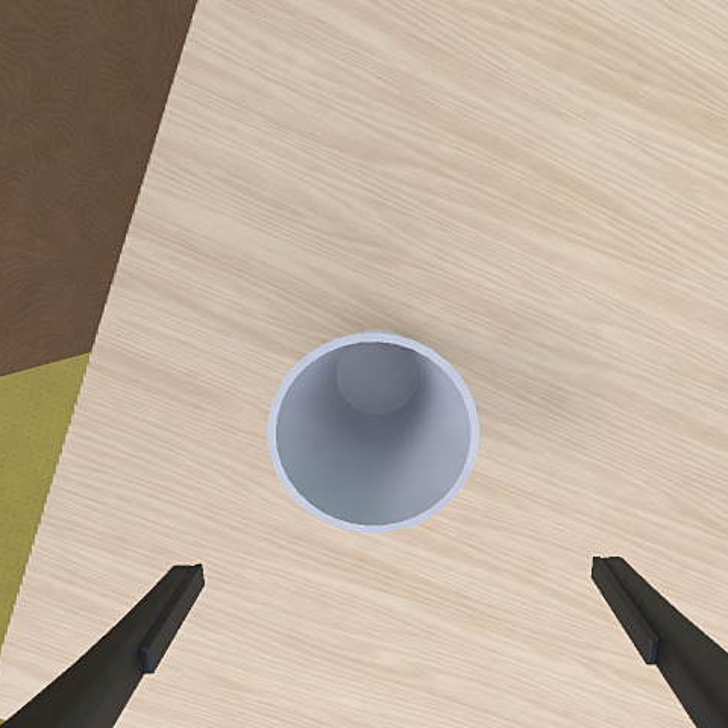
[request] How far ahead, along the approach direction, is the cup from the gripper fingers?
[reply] About 12.3cm.
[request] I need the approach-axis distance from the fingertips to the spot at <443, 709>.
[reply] About 14.6cm.
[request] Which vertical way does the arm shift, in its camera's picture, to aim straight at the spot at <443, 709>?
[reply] Down.
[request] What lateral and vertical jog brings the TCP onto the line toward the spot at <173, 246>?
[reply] Left by 11.9cm, up by 8.3cm.
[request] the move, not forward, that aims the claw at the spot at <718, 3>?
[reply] Right by 16.0cm, up by 19.9cm.
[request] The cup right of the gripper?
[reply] Nope.
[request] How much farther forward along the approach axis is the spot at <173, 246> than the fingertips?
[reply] About 14.9cm.
